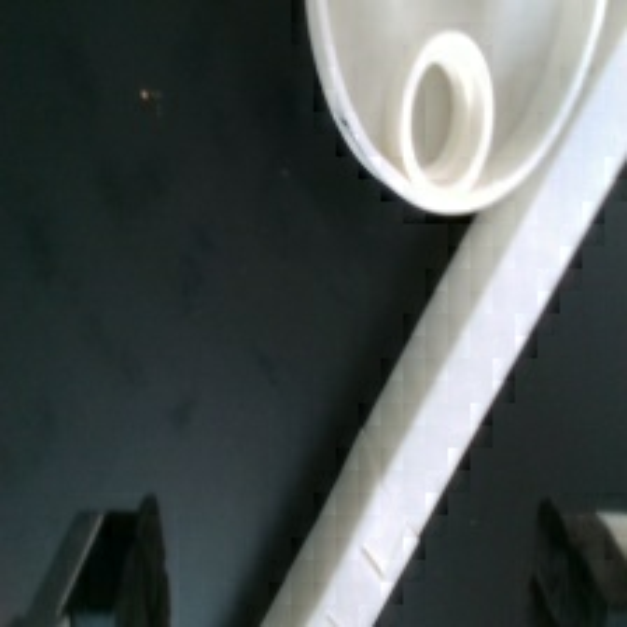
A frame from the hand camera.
Q: what depth is point column 415, row 197 at
A: 15.2 cm
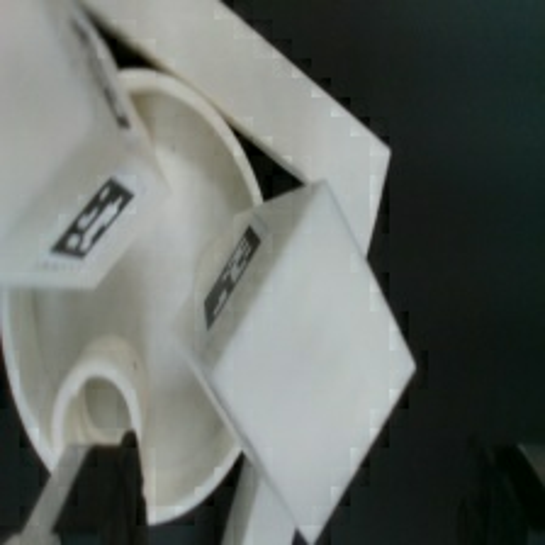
Q: what depth is point column 222, row 147 at
A: 16.4 cm
